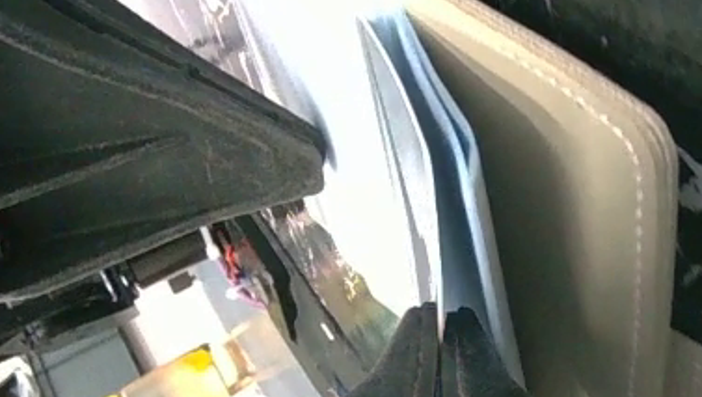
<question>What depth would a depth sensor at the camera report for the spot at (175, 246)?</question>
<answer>18.8 inches</answer>
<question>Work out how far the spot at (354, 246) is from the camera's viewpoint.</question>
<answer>8.6 inches</answer>
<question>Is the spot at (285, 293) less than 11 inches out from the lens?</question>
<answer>no</answer>
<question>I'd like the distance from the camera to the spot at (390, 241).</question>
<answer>7.3 inches</answer>
